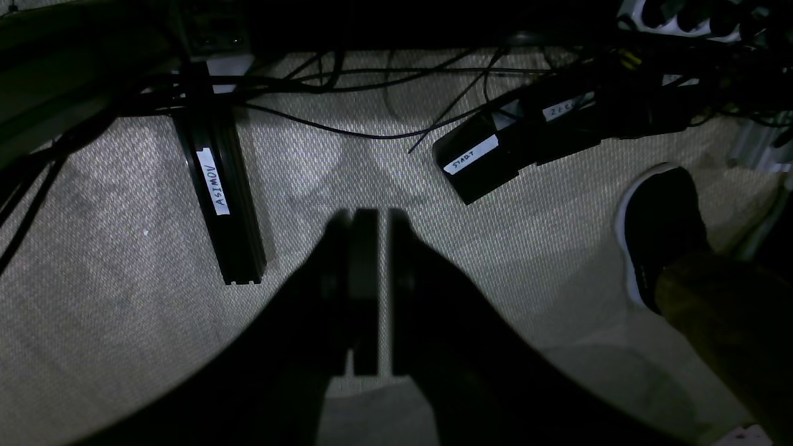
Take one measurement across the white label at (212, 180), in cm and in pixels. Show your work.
Actual size: about 9.0 cm
Edge pixels: (203, 148), (223, 215)
Size in the image = sqrt((223 - 203)^2 + (215 - 148)^2) = 70 px
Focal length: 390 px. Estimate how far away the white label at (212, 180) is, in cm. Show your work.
Distance = focal length * actual size / size in the image = 390 * 9.0 / 70 = 50.1 cm
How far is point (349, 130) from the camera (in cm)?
54.2
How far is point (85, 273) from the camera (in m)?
0.586
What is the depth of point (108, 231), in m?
0.554
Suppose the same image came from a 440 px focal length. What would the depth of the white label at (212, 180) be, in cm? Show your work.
Distance = focal length * actual size / size in the image = 440 * 9.0 / 70 = 56.6 cm
